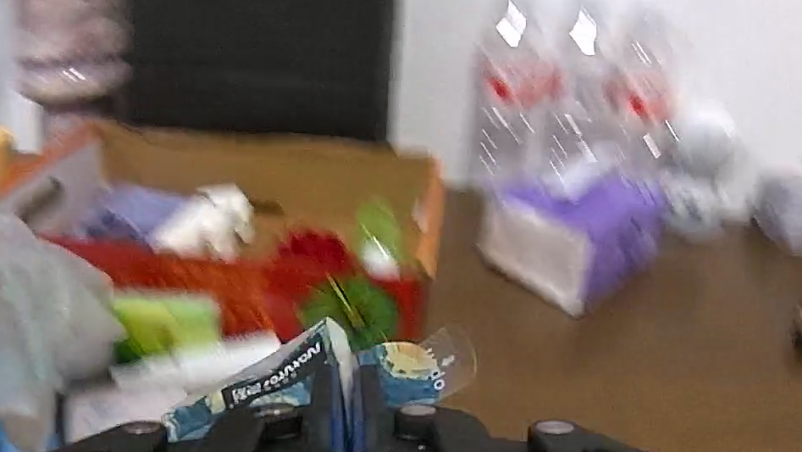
Q: Counting items across the picture from one side, which side, right or left, should you count from for the white bottle at (515, 72) to be counted before the vase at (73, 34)?
A: right
Q: Should the operator aim the camera further right or left to push the vase out of the frame sooner?
A: right
Q: Which side of the image centre has room free of the purple tissue box at (572, 248), left or right?
A: left
